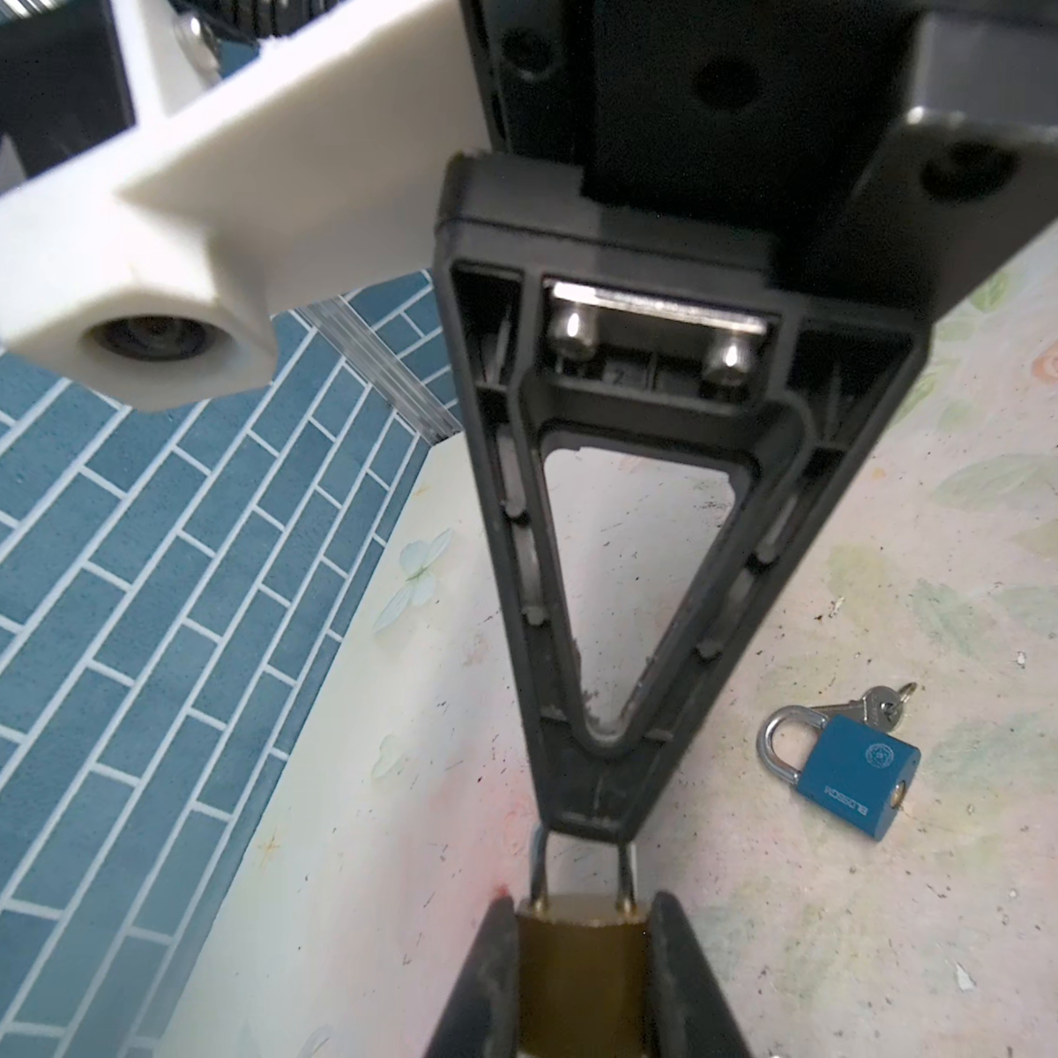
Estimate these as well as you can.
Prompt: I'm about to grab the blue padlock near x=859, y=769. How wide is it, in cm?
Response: About 4 centimetres across.

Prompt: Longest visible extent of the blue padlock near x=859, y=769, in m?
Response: It's 0.06 metres long.

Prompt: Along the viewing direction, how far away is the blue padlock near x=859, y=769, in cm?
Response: The camera is 24 centimetres from the blue padlock near x=859, y=769.

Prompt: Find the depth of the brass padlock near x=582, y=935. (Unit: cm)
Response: The depth is 9 centimetres.

